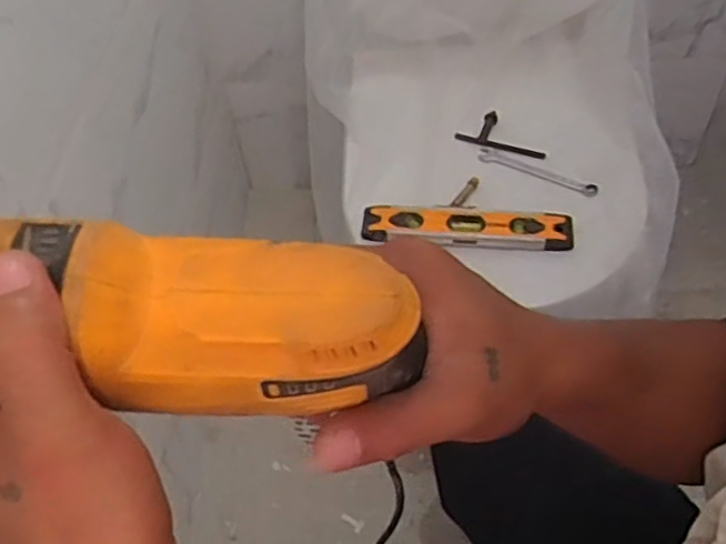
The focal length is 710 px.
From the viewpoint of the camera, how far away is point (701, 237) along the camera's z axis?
1.216m

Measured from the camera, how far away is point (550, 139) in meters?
0.829

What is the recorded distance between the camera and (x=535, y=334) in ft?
1.016

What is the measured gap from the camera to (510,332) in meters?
0.293

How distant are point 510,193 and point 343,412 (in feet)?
1.876

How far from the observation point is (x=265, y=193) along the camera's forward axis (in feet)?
4.507

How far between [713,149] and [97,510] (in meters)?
1.376

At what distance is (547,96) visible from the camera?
0.848 m

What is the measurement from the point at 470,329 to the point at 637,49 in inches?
27.07

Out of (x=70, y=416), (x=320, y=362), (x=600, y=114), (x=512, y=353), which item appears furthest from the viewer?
(x=600, y=114)

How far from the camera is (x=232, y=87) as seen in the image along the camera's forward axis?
4.073 feet

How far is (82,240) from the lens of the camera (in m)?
0.228

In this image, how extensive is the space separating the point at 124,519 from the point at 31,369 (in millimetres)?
53

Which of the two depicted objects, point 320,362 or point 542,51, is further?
point 542,51

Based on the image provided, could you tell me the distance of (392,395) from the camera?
0.881 feet

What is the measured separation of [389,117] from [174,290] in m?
0.675

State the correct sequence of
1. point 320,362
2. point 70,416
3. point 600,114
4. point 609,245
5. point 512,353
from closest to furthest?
1. point 70,416
2. point 320,362
3. point 512,353
4. point 609,245
5. point 600,114

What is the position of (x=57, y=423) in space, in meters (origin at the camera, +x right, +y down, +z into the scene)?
(-0.088, 0.043, 0.205)

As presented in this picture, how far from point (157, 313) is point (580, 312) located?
1.896 ft

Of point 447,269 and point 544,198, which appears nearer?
point 447,269

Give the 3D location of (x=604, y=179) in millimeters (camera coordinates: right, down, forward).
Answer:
(267, -103, 791)

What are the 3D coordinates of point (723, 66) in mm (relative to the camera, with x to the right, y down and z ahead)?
(620, -355, 1229)

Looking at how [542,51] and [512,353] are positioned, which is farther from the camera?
[542,51]
